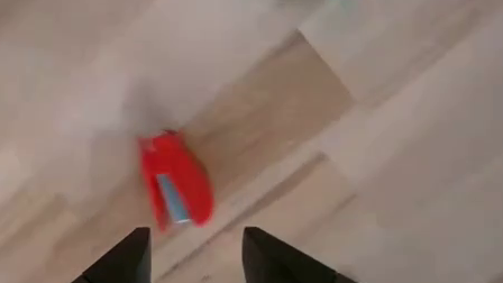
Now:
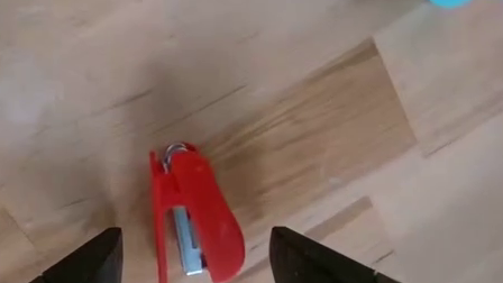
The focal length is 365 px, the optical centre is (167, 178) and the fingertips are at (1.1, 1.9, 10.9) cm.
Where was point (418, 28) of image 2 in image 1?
[334, 14]
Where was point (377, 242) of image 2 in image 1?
[339, 187]
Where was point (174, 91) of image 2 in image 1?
[153, 97]
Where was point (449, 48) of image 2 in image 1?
[367, 24]
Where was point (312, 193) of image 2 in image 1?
[275, 154]
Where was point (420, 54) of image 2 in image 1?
[342, 33]
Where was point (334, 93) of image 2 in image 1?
[275, 76]
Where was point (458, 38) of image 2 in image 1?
[374, 14]
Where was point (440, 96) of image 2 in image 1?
[369, 62]
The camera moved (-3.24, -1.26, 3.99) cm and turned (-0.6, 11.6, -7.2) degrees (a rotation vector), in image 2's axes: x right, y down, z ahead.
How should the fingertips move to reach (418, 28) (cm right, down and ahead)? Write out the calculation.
Match in image 1: (334, 14)
Lens distortion: small
Without the rotation = (334, 14) rotated by (0.6, -11.6, 7.2) degrees = (269, 38)
Parallax in x = 269 - 418 = -149 px
Pixels from centre = 269 - 167 = 102 px
Depth = (focal length * move right - pixels from centre * move ahead) / parallax = (365 * (-3.24) - 102 * 3.99) / (-149) = (-1182.6 - 406.98) / (-149) = -1589.58 / (-149) = 10.7 cm
Right of the camera: about 7.5 cm
Down from the camera: about -4.5 cm
Offset = (right, down, depth) - fingertips = (7.5, -4.5, 10.7) - (1.1, 1.9, 10.9) = (6.4, -6.4, -0.2) cm
Between the fingers? no
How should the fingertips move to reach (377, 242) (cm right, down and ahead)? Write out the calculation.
Match in image 1: (339, 187)
Lens distortion: small
Without the rotation = (339, 187) rotated by (0.6, -11.6, 7.2) degrees = (254, 198)
Parallax in x = 254 - 377 = -123 px
Pixels from centre = 254 - 167 = 87 px
Depth = (focal length * move right - pixels from centre * move ahead) / parallax = (365 * (-3.24) - 87 * 3.99) / (-123) = (-1182.6 - 347.13) / (-123) = -1529.73 / (-123) = 12.4 cm
Right of the camera = (x - centre x) * depth / focal length = (377 - 167) * 12.4 / 365 = 7.1 cm
Down from the camera = (y - centre y) * depth / focal length = (242 - 178) * 12.4 / 365 = 2.2 cm
Offset = (right, down, depth) - fingertips = (7.1, 2.2, 12.4) - (1.1, 1.9, 10.9) = (6.0, 0.3, 1.5) cm
Between the fingers? no
